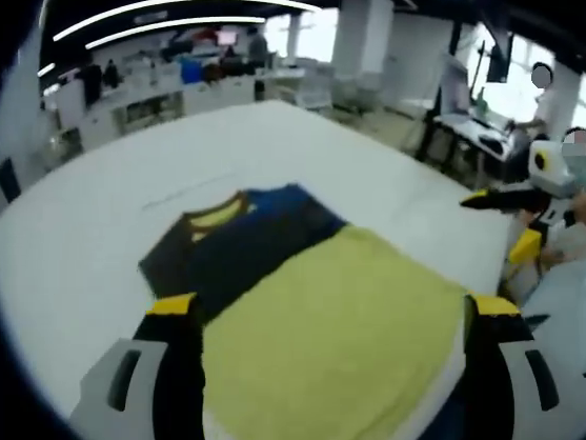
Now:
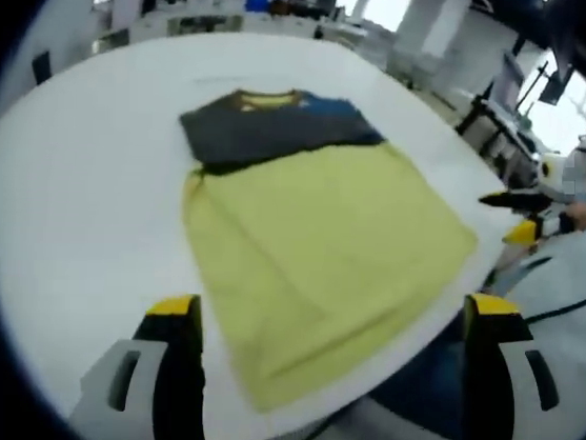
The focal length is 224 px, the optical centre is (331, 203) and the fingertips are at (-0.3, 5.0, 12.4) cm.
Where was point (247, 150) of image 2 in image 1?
[211, 294]
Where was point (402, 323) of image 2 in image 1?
[408, 408]
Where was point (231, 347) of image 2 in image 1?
out of view
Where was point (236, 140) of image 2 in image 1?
[197, 284]
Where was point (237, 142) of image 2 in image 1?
[199, 286]
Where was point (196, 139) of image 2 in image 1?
[159, 290]
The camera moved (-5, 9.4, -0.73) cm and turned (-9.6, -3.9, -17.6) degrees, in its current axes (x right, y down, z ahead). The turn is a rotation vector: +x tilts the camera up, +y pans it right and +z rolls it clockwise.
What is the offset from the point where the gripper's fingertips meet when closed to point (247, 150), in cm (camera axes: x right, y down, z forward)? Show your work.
In image 1: (211, 294)
Lens distortion: too large to triangulate
Estimated depth ≈ 26.9 cm
Right of the camera ≈ -10.8 cm
Down from the camera ≈ -6.9 cm
From the fingertips = (right, down, depth) − fingertips = (-10.8, -6.9, 26.9) − (-0.3, 5.0, 12.4) = (-10.5, -11.9, 14.5) cm
Between the fingers? no
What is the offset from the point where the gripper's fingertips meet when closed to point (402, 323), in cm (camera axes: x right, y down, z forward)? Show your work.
In image 1: (408, 408)
Lens distortion: too large to triangulate
Estimated depth ≈ 19.8 cm
Right of the camera ≈ 7.3 cm
Down from the camera ≈ 12.3 cm
From the fingertips = (right, down, depth) − fingertips = (7.3, 12.3, 19.8) − (-0.3, 5.0, 12.4) = (7.6, 7.3, 7.4) cm
Between the fingers? no
